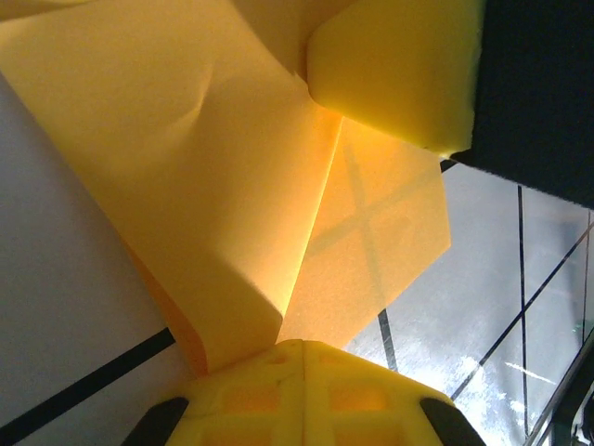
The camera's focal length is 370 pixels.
- Give me the depth of the spot at (169, 52). Use cm. Reply in plain English.
- The distance between the camera and the spot at (169, 52) comes out to 6.6 cm.
- Are the camera and the spot at (253, 289) less than 5 cm apart? (yes/no)
- no
- What's the range from the camera to the spot at (460, 375)? Use cm. Reply in plain English.
- The spot at (460, 375) has a depth from the camera of 15.8 cm.
